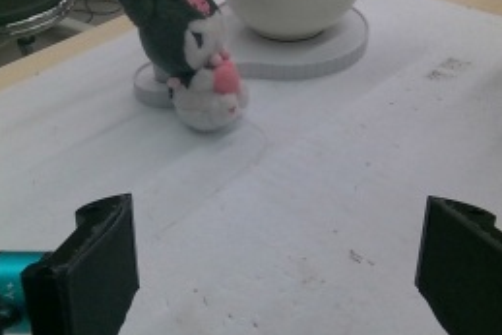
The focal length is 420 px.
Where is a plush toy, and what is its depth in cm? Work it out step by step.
Pixel: (175, 14)
Opposite edges: (148, 56), (221, 16)
Span in pixels = √((221 - 148)² + (56 - 16)²) = 83 px
Actual span ≈ 5.8 cm
Depth = focal length · actual span / span in pixels = 420 · 5.8 / 83 = 29.3 cm
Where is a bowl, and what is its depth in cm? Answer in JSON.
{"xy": [289, 2], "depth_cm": 34.8}
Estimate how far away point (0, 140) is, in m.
0.33
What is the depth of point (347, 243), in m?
0.26
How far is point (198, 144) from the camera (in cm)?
32.1
